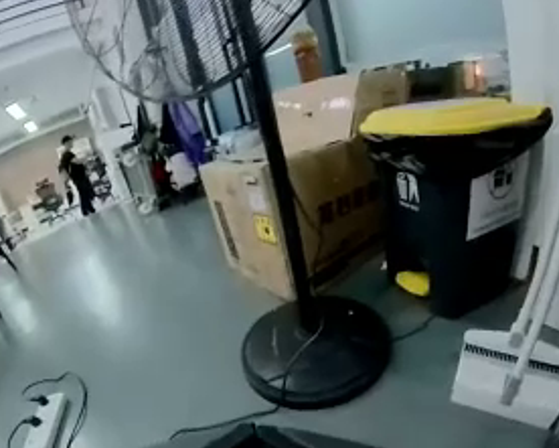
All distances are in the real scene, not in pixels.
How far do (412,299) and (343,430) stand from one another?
1.693ft

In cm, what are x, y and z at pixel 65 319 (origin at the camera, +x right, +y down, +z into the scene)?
(-109.8, 45.6, 130.5)

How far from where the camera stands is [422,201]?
778mm

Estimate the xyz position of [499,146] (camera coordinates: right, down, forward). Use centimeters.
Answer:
(49.2, -18.7, 62.2)

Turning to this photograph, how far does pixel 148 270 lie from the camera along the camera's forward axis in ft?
5.337

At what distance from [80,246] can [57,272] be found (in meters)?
0.603

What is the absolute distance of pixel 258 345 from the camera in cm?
82.3

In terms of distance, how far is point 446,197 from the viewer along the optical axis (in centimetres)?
69.9

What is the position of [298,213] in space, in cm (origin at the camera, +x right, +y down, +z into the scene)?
(5.9, -3.2, 94.8)

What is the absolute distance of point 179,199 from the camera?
10.465 ft

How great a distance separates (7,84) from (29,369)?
550.2cm

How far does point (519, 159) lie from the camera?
673 millimetres

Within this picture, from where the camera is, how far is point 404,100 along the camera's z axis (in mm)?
1175

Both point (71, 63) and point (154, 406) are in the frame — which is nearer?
point (154, 406)

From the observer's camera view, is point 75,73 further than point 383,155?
Yes

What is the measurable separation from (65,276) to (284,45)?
2.152 metres

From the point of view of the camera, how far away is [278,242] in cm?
93.9

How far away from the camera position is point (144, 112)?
329.5 cm

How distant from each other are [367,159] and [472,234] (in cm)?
48.8

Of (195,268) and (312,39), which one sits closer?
(312,39)

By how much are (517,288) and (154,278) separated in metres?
1.580

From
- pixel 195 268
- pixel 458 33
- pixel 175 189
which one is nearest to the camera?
pixel 458 33

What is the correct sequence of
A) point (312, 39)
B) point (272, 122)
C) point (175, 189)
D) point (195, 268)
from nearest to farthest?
point (272, 122), point (312, 39), point (195, 268), point (175, 189)
